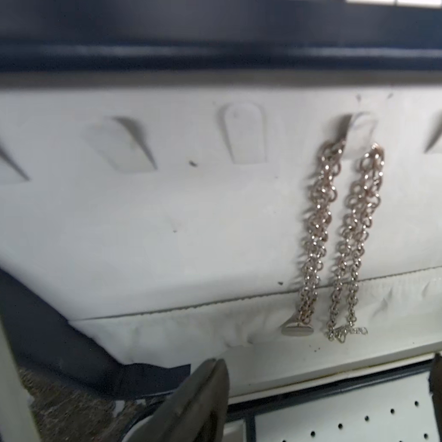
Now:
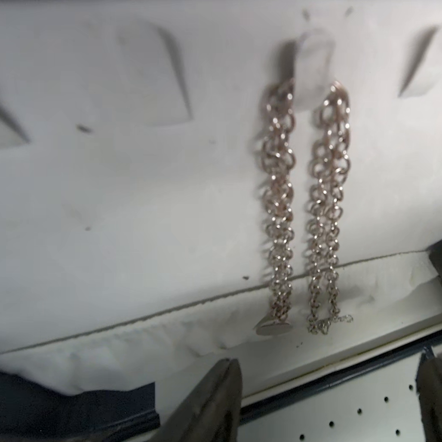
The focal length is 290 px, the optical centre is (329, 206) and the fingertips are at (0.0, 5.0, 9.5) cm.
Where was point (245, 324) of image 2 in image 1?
[273, 323]
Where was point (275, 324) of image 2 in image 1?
[298, 327]
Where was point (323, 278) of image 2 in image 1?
[344, 290]
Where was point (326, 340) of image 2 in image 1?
[342, 349]
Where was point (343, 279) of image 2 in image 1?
[361, 291]
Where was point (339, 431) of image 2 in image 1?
[348, 433]
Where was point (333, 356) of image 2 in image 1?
[347, 365]
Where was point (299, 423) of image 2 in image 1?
[311, 421]
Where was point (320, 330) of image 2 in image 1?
[337, 338]
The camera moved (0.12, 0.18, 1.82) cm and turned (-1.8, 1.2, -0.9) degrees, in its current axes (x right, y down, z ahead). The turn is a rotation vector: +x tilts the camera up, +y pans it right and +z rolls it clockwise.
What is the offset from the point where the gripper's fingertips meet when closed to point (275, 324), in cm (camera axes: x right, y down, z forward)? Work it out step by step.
Same point in image 1: (298, 327)
Lens distortion: small, but non-square pixels can throw off triangulation
Estimated depth ≈ 13.4 cm
Right of the camera ≈ -2.5 cm
Down from the camera ≈ 5.1 cm
Offset = (right, down, depth) − fingertips = (-2.5, 5.1, 13.4) − (0.0, 5.0, 9.5) = (-2.5, 0.1, 3.9) cm
Would closing now pinch that exact spot? no
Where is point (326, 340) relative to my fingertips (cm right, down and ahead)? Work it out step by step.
Same point in image 1: (342, 349)
Lens distortion: small
Without the rotation = (342, 349) rotated by (1.8, -1.2, 0.9) degrees = (334, 338)
Shift in x = 334 − 326 = 8 px, too small to triangulate
Estimated depth ≈ 15.3 cm
Right of the camera ≈ -0.1 cm
Down from the camera ≈ 6.6 cm
Offset = (right, down, depth) − fingertips = (-0.1, 6.6, 15.3) − (0.0, 5.0, 9.5) = (-0.1, 1.6, 5.8) cm
Would closing now pinch that exact spot? no
